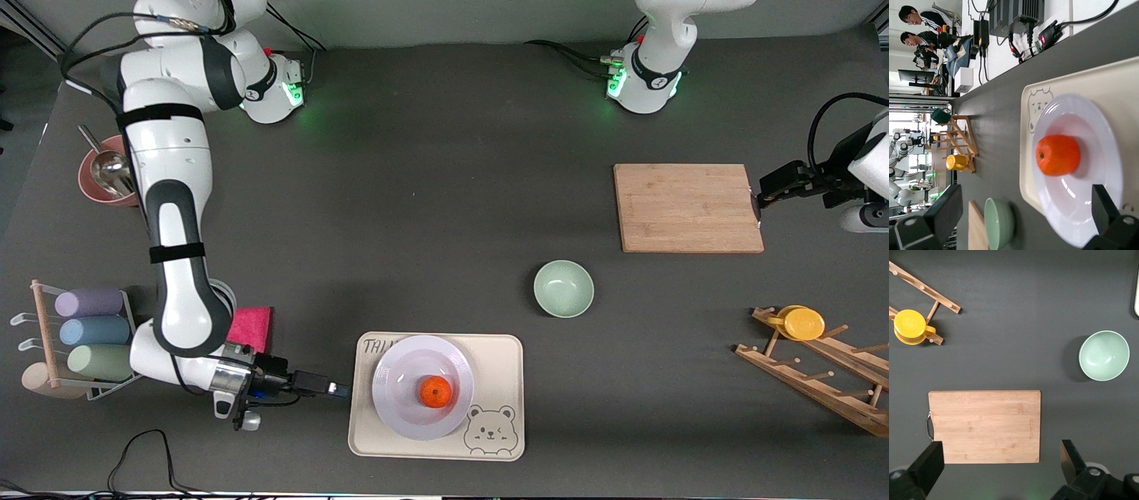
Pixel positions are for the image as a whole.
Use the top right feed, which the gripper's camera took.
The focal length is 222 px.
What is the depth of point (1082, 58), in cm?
36.1
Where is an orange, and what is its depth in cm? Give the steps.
Pixel: (1058, 154)
Edge pixels: (1035, 157), (1080, 153)
Size in the image = sqrt((1080 - 1035)^2 + (157 - 153)^2) = 45 px
Real size: about 7.2 cm
Distance from the camera = focal length * real size / size in the image = 222 * 7.2 / 45 = 35.5 cm
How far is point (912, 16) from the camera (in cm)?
282.6
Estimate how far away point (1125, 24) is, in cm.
28.9
